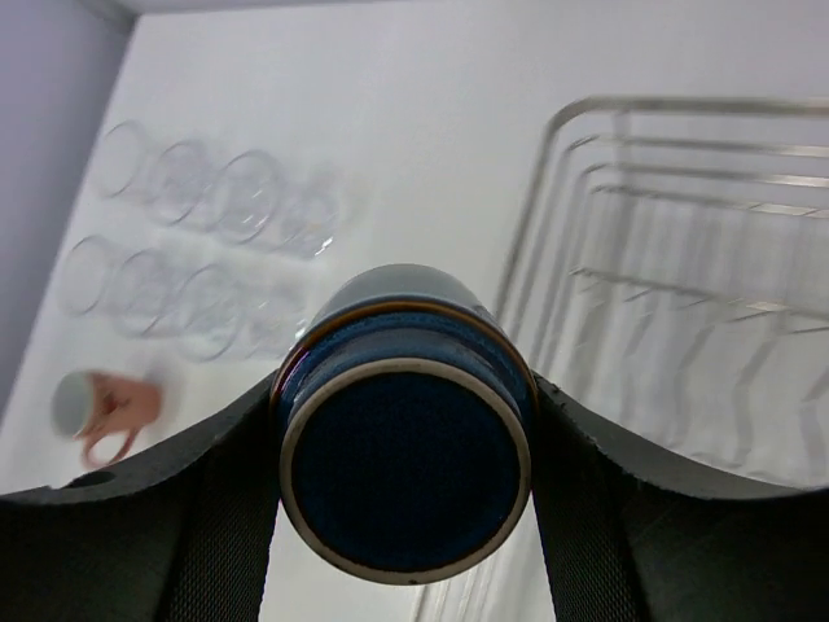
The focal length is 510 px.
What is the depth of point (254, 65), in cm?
60.5
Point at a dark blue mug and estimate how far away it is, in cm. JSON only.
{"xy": [404, 402], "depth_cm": 9.9}
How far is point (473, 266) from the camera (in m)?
0.423
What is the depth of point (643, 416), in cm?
34.3
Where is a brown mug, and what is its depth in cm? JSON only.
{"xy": [96, 404], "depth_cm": 48.4}
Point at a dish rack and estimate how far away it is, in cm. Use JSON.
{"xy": [663, 290], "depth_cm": 35.1}
